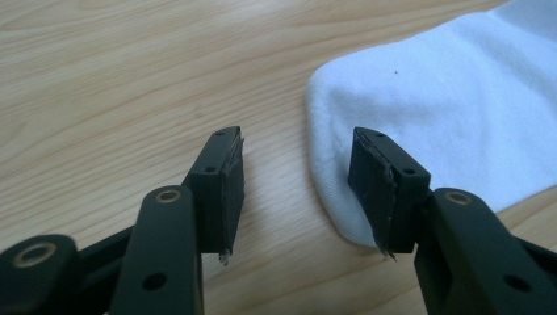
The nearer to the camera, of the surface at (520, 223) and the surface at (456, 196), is the surface at (456, 196).
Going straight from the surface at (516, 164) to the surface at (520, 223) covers 2.3 cm.
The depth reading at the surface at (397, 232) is 7.5 cm.
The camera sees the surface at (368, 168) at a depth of 8.6 cm.
